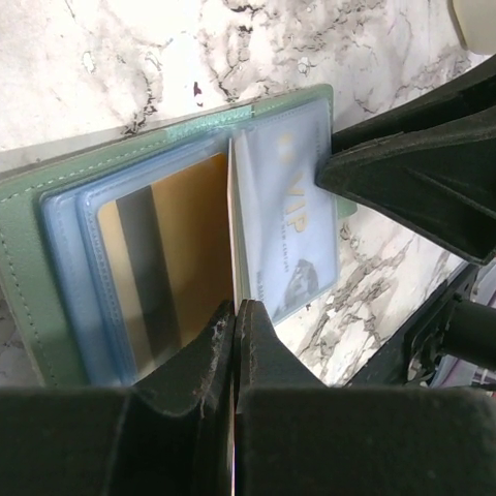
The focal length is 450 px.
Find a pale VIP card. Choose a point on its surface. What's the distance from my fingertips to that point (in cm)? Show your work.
Where the fingertips would meet: at (241, 310), depth ≈ 14.9 cm
Pale VIP card: at (282, 145), depth ≈ 17.6 cm
Ahead = object depth − fingertip depth = 17.6 − 14.9 = 2.7 cm
Right of the fingertips ≈ 1.5 cm
Down from the fingertips ≈ -6.1 cm
Total distance = √(ahead² + right² + down²) = √(2.7² + 1.5² + (-6.1)²) = 6.8 cm
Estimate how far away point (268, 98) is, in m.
0.17
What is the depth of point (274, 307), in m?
0.20
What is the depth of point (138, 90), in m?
0.13
